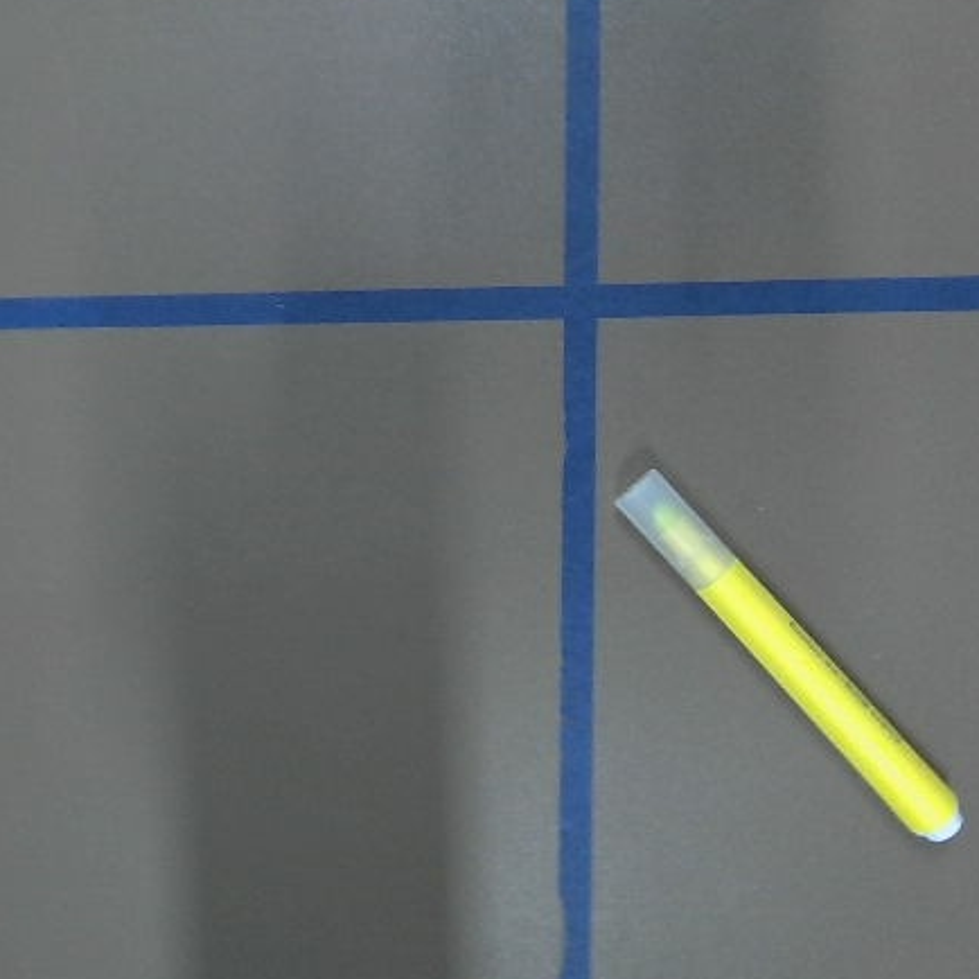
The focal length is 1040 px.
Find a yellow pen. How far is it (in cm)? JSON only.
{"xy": [912, 788], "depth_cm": 29.6}
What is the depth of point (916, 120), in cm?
30.2
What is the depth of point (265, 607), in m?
0.326
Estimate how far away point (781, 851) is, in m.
0.311
